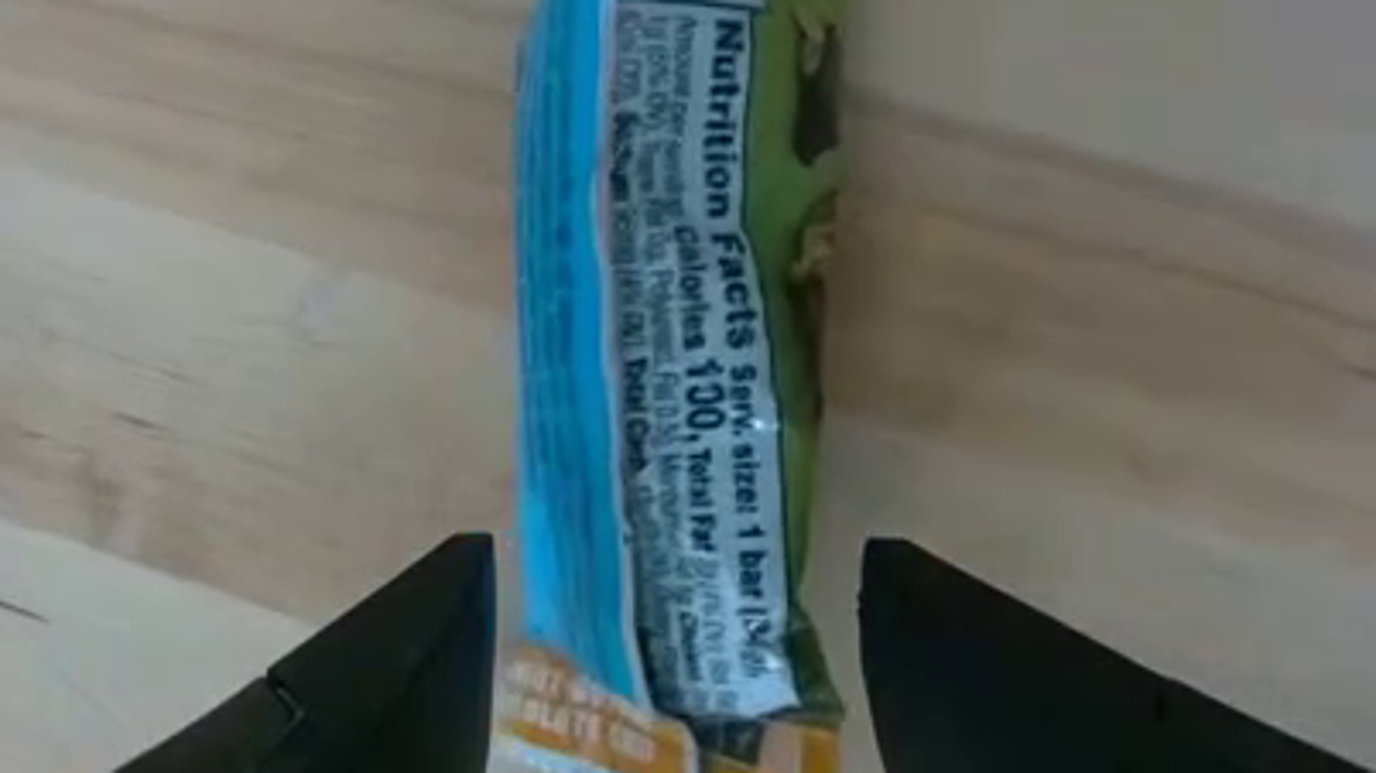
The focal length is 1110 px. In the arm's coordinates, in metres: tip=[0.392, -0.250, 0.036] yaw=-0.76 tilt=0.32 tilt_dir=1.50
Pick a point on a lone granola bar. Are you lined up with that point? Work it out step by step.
Lone granola bar: pixel (672, 347)
Going straight down, the gripper lands at: (680, 583)
Gap right in the image ~ 0.000 m
Gap up in the image ~ 0.023 m
Image right, in the arm's axes = (cos(yaw), sin(yaw)) = (cos(-0.76), sin(-0.76)) = (0.725, -0.689)
Image up, in the arm's axes = (-sin(yaw), cos(yaw)) = (0.689, 0.725)
Move = gap right * image right + gap up * image up = 0.000 * (0.725, -0.689) + 0.023 * (0.689, 0.725) = (0.016, 0.017) m
New position = tip + move = (0.392, -0.250) + (0.016, 0.017) = (0.408, -0.233) m
Length of the move = sqrt(0.016**2 + 0.017**2) = 0.023 m
Lined up (within 0.02 m)? 0.023 >= 0.02, so no
